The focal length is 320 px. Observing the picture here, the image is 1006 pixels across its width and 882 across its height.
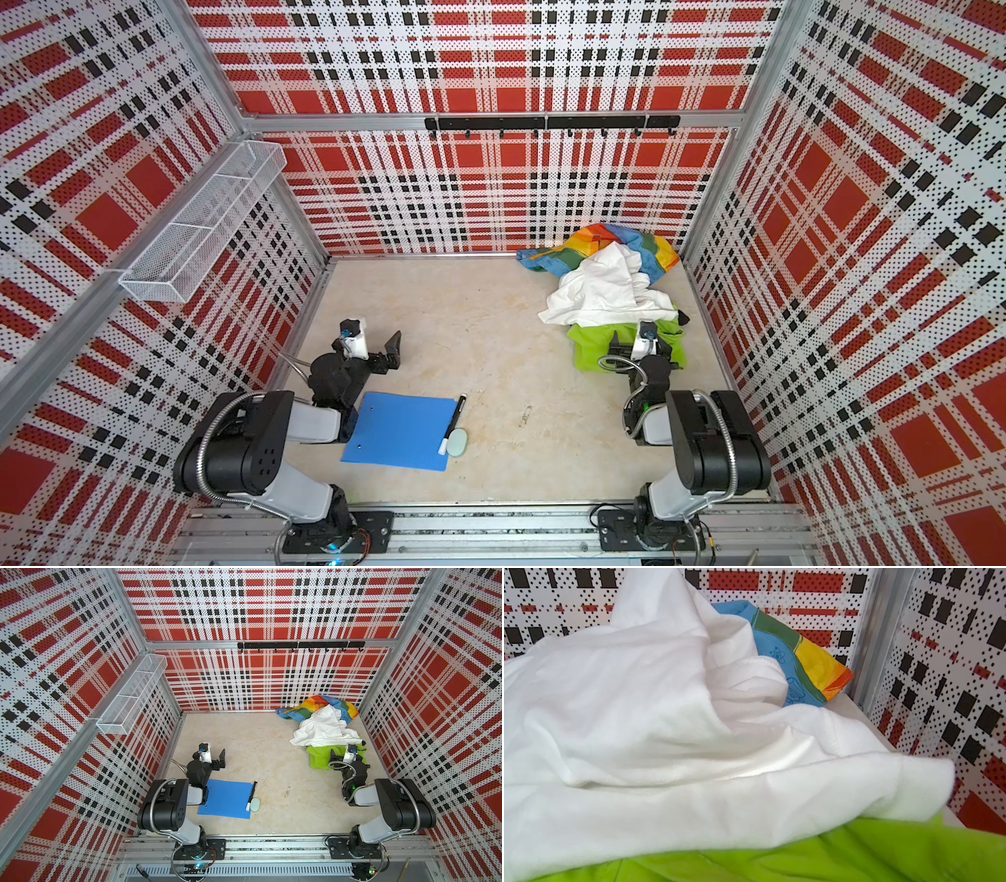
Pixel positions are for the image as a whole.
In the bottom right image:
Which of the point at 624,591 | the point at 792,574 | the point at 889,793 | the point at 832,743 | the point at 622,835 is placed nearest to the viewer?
the point at 622,835

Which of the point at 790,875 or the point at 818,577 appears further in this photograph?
the point at 818,577

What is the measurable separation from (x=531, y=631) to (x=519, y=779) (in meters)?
0.38

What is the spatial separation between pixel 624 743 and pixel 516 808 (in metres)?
0.05

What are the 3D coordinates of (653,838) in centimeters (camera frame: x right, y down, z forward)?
(-4.0, 4.2, 11.6)

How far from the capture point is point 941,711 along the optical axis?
1.309ft

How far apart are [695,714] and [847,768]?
0.07 meters

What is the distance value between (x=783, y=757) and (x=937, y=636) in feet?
1.09

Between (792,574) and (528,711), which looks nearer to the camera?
(528,711)

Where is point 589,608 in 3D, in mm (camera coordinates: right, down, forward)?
(-227, -147, 427)

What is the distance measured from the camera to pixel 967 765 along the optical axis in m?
0.36

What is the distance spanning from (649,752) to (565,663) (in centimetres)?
8.7

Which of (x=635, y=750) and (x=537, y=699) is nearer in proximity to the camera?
(x=635, y=750)

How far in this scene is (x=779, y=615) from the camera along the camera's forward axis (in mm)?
478

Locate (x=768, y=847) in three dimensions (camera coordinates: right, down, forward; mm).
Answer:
(5, 48, 129)

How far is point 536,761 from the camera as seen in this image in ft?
0.43

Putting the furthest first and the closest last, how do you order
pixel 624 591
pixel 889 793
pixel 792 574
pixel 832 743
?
pixel 792 574 > pixel 624 591 > pixel 832 743 > pixel 889 793

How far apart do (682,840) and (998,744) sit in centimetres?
33.4

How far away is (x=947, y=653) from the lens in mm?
392

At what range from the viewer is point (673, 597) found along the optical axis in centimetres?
20.5

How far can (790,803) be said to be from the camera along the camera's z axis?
0.14 m

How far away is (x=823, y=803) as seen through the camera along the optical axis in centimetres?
13.5

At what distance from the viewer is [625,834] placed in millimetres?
116
